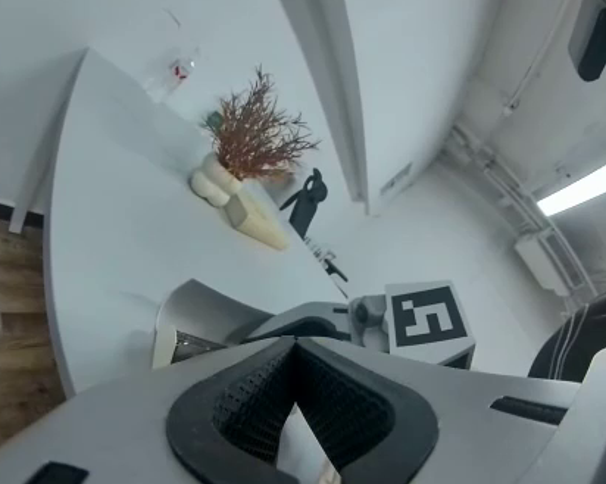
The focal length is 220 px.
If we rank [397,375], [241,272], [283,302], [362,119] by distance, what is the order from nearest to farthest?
[397,375] < [241,272] < [283,302] < [362,119]

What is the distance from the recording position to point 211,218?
1.327 feet

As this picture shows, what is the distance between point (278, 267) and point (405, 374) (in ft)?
1.59

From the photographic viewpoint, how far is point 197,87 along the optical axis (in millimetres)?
658

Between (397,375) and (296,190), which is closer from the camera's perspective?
(397,375)

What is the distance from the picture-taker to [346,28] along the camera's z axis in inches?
25.61

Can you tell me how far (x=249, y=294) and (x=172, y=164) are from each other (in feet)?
1.04

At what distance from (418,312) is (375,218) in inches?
133.38

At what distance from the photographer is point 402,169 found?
250.2 centimetres

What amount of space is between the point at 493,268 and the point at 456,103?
234.8 centimetres

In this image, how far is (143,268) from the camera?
19.3cm

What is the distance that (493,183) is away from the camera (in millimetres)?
2479

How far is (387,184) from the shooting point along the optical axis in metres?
2.58

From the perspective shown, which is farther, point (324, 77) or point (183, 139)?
point (324, 77)

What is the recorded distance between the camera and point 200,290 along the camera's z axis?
184 mm

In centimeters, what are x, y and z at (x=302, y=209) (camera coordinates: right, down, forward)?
(-0.3, -19.8, 134.5)

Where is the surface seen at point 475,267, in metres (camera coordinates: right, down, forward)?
(2.528, 0.392, 2.843)

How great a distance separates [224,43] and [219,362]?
0.91 m

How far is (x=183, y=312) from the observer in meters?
0.19

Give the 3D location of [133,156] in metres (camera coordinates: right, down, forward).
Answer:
(-0.274, -0.136, 0.288)

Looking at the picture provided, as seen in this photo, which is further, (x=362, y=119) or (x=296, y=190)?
(x=296, y=190)

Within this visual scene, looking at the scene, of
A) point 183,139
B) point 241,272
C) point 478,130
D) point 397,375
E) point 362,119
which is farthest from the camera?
point 478,130

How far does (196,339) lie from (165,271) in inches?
3.76
